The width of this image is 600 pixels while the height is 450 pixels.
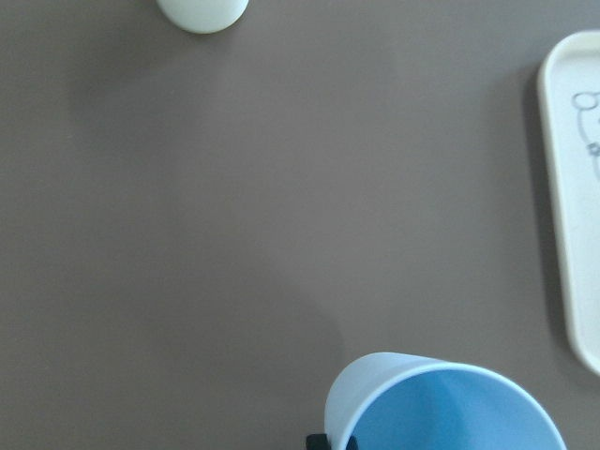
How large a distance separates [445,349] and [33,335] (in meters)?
0.24

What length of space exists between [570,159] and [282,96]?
0.634 feet

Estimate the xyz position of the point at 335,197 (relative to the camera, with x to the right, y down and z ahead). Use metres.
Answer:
(0.021, -0.019, 0.270)

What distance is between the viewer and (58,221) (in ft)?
0.83

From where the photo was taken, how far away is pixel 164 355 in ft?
0.82

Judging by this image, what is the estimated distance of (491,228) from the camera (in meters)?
0.28

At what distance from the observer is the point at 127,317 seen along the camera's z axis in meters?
0.25

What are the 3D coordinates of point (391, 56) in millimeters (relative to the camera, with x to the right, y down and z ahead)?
(59, -111, 282)

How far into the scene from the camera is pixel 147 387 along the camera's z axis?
0.813 ft

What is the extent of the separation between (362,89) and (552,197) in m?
0.14

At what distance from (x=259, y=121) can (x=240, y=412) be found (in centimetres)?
17.3

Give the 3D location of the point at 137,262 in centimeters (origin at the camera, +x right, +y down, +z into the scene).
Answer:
(-9.5, 2.0, 25.4)

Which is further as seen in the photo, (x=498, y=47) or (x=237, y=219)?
(x=498, y=47)

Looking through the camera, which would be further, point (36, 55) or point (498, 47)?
point (498, 47)

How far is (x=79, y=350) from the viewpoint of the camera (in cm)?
24.6

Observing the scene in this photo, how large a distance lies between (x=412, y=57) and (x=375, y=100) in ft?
0.13

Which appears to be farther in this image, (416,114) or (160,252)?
(416,114)

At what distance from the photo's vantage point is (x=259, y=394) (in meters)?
0.25

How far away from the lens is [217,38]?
272 mm

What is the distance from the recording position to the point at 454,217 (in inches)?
10.85

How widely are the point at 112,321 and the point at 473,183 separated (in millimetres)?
235
